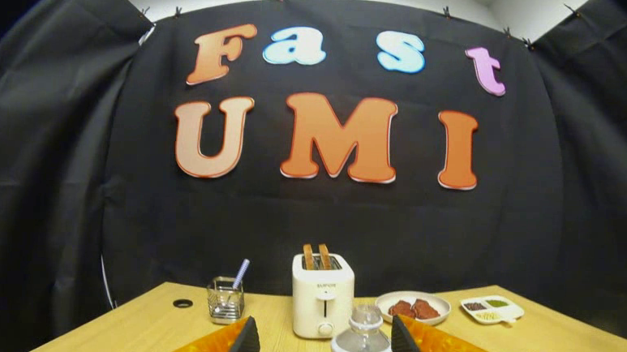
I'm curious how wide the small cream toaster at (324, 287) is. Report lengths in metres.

Somewhere near 0.117 metres.

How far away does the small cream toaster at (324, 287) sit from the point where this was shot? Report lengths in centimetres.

The camera is 48.6 centimetres from the small cream toaster at (324, 287).

